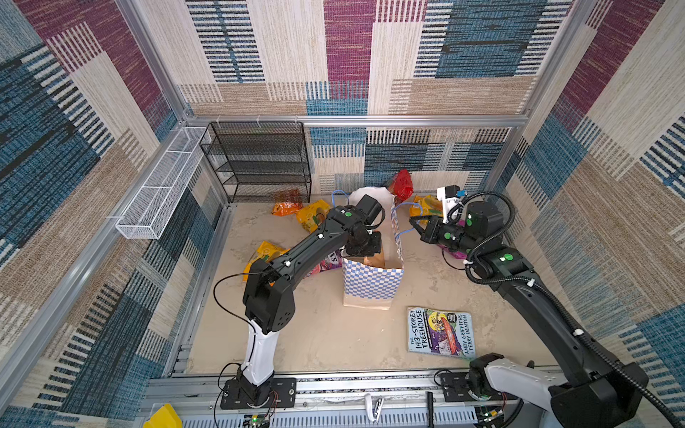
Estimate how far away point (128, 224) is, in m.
0.666
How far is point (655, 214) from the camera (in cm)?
58.5
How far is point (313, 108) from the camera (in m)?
0.962
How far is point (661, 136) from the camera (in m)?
0.570
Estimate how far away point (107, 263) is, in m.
0.646
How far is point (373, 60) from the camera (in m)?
0.838
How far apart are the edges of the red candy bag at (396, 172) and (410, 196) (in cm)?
12.8
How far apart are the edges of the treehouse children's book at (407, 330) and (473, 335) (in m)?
0.198
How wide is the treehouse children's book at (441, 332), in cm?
13.5
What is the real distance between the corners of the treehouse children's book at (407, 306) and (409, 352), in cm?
13.1
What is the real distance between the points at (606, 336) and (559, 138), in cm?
57.6
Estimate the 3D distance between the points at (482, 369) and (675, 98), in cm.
69.9
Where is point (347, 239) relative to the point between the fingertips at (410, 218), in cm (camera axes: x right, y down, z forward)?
-17.2, 4.9, -10.5
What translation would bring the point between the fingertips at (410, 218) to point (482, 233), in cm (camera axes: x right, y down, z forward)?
10.3, 3.3, -18.3
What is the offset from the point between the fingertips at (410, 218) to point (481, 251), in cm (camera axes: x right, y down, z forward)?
10.2, 7.0, -18.2
